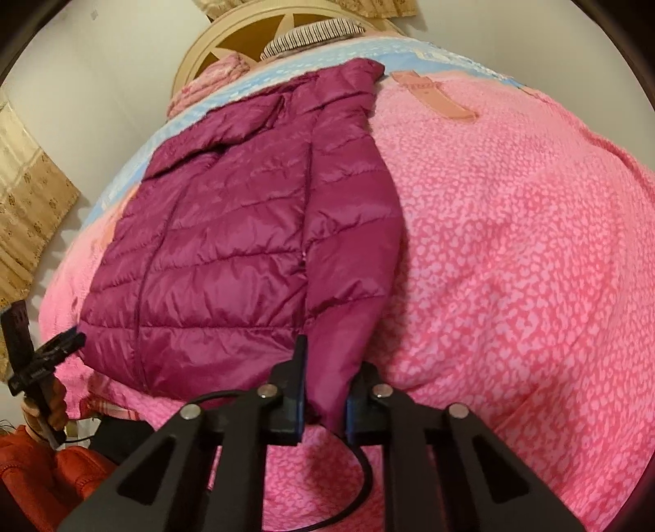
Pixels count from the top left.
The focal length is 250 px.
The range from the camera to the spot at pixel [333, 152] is 17.7 centimeters.
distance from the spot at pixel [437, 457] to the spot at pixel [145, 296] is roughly 22.0 centimeters
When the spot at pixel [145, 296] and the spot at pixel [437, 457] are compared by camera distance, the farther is the spot at pixel [145, 296].
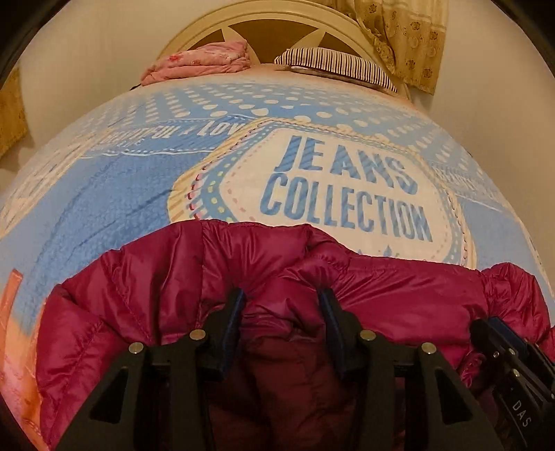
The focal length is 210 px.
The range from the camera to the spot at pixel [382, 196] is 20.0 centimeters.
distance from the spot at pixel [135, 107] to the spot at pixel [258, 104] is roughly 37.9 centimeters
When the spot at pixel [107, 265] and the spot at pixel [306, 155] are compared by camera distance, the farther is the spot at pixel [306, 155].
